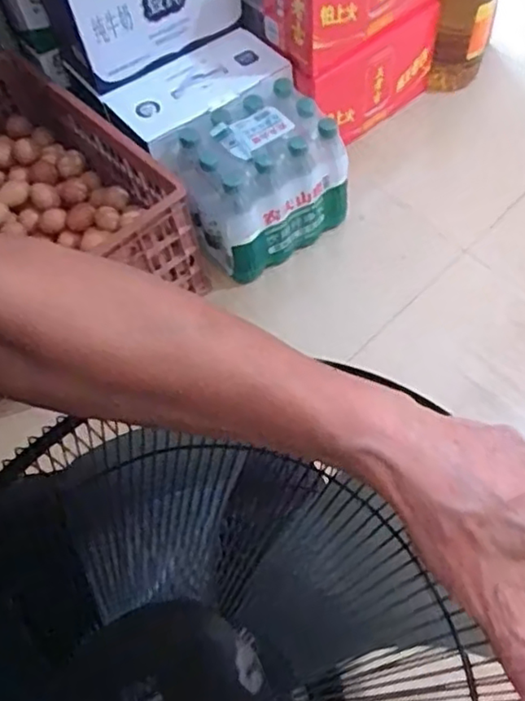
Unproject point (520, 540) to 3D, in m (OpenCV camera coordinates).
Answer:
(0.112, 0.081, 0.268)

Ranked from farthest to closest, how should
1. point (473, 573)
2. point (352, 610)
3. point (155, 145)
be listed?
point (155, 145) → point (352, 610) → point (473, 573)

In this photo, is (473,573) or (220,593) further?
(220,593)

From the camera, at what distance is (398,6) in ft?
3.705

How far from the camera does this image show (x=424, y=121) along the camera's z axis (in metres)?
1.247

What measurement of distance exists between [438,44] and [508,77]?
0.558ft

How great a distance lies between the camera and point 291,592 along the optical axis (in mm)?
361

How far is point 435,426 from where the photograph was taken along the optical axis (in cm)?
28.3

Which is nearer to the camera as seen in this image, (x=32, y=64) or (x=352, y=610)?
(x=352, y=610)

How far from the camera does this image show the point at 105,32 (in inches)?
41.07

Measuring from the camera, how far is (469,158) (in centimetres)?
119.0

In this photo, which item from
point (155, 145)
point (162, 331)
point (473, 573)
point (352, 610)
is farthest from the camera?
point (155, 145)

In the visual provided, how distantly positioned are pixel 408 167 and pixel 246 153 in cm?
37.6

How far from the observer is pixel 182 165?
1.035m

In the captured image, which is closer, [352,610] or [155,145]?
[352,610]

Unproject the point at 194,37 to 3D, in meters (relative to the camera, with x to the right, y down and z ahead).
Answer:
(-0.114, -0.551, 1.107)

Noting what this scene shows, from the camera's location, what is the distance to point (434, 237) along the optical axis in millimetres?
1127

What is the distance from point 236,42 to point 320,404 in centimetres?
99.3

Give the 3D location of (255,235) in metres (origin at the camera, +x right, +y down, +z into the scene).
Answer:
(-0.005, -0.185, 1.015)

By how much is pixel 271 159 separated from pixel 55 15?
439 millimetres

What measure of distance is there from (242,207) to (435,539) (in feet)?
2.580

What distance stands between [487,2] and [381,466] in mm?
1234

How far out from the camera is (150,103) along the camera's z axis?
1.042m
